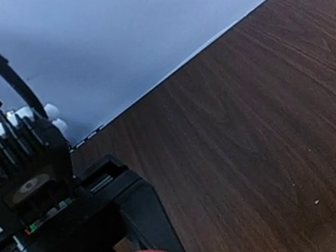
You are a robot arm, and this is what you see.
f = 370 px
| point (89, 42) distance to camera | 619 millimetres |
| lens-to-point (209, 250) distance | 425 millimetres |
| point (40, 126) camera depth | 116 millimetres |
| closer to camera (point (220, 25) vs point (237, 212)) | Point (237, 212) |
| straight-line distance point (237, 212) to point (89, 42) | 382 millimetres |
